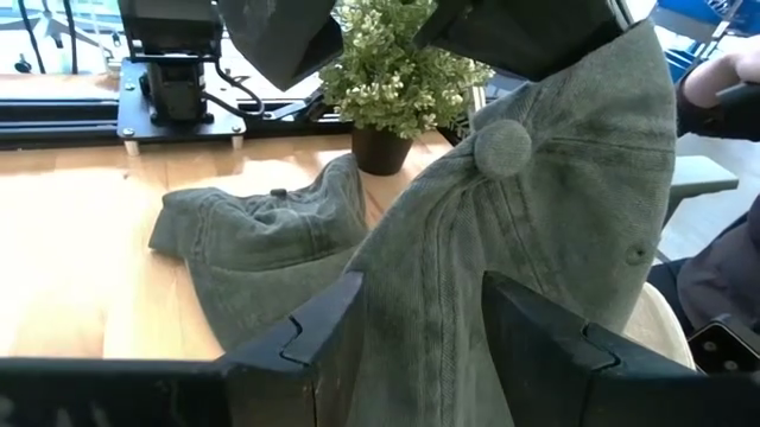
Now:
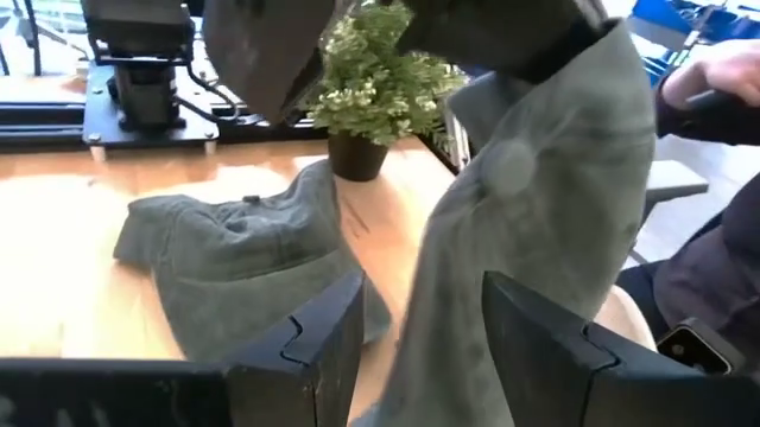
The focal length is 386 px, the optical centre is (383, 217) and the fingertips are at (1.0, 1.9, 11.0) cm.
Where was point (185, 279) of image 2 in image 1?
[218, 268]
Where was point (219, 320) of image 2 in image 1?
[250, 309]
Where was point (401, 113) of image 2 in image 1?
[427, 107]
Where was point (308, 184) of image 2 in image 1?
[334, 177]
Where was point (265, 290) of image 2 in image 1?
[295, 280]
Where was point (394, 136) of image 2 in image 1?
[420, 130]
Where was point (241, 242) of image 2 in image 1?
[272, 233]
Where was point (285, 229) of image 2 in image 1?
[314, 221]
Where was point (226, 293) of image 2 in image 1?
[257, 283]
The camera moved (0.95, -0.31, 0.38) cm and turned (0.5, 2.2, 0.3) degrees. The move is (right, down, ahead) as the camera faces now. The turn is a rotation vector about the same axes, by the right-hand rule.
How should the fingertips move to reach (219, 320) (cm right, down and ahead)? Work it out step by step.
Match in image 1: (250, 309)
Lens distortion: small, but there's too little parallax to triangulate reliably
Estimated depth ≈ 26.1 cm
Right of the camera ≈ -11.2 cm
Down from the camera ≈ 7.1 cm
From the fingertips = (right, down, depth) - fingertips = (-11.2, 7.1, 26.1) - (1.0, 1.9, 11.0) = (-12.2, 5.2, 15.1) cm
Between the fingers? no
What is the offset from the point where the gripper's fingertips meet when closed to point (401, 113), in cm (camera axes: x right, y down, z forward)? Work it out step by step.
Match in image 1: (427, 107)
Lens distortion: small
With the camera's turn undone = (427, 107) rotated by (-0.5, -2.2, -0.3) degrees = (411, 111)
Disparity in x = 411 - 401 = 10 px
Pixels from centre = 411 - 383 = 28 px
Depth = (focal length * move right - pixels from centre * move ahead) / disparity = (386 * 0.95 - 28 * 0.38) / 10 = (366.7 - 10.64) / 10 = 356.06 / 10 = 35.6 cm
Right of the camera = (x - centre x) * depth / focal length = (401 - 383) * 35.6 / 386 = 1.7 cm
Down from the camera = (y - centre y) * depth / focal length = (113 - 217) * 35.6 / 386 = -9.6 cm
From the fingertips = (right, down, depth) - fingertips = (1.7, -9.6, 35.6) - (1.0, 1.9, 11.0) = (0.7, -11.5, 24.6) cm
Between the fingers? no
